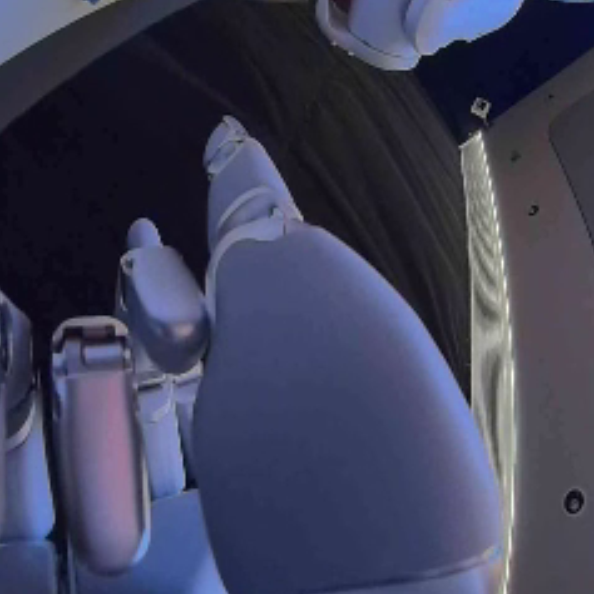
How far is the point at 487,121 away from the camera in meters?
2.81

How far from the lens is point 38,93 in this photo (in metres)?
0.29

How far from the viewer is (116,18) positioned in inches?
13.39

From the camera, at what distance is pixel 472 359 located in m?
1.61

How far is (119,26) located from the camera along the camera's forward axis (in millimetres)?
361

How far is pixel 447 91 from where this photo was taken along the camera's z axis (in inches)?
106.19

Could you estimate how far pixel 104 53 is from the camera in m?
0.37
